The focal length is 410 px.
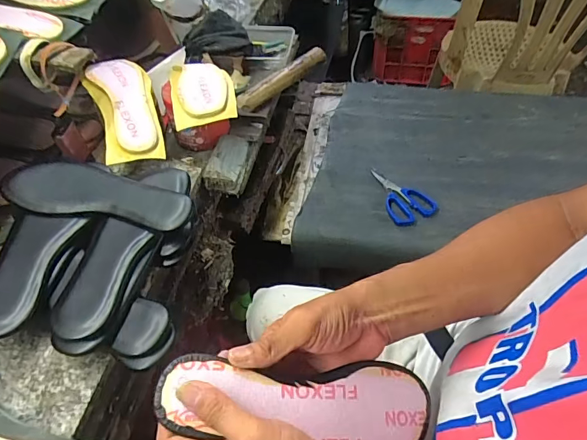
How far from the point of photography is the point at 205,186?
65.7cm

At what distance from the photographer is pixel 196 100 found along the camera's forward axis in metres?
0.62

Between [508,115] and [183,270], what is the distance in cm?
80.1

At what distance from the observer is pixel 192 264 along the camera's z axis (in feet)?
2.07

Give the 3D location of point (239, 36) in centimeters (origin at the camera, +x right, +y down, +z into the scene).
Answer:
(-10.8, -36.5, 81.6)

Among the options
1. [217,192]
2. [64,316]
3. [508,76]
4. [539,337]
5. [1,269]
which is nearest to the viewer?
[539,337]

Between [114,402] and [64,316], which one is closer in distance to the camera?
[64,316]

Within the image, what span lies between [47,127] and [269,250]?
1.414 ft

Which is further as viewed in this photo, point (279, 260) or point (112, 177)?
point (279, 260)

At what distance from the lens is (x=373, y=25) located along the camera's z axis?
1666 mm

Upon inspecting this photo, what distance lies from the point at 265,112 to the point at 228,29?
0.20 metres

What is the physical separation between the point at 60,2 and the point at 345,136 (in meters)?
0.57

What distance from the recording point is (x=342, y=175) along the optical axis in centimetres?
84.6

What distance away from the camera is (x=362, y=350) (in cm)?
37.6

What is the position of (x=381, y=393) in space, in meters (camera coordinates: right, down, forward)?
(0.079, 0.154, 0.367)

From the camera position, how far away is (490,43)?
50.50 inches

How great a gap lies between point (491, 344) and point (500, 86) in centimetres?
96.4

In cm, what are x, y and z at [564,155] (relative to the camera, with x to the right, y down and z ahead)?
(57.3, -13.7, 86.2)

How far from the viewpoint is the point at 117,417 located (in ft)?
1.62

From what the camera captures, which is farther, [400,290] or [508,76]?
[508,76]

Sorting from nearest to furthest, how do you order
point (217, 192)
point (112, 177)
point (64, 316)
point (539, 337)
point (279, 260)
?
point (539, 337), point (64, 316), point (112, 177), point (217, 192), point (279, 260)

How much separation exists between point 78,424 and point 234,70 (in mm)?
644

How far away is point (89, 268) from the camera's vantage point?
19.43 inches
